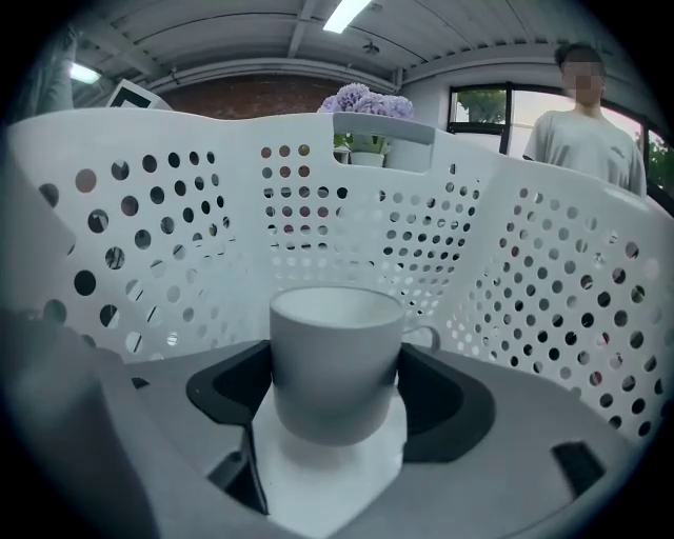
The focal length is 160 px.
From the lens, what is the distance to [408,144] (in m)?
2.161
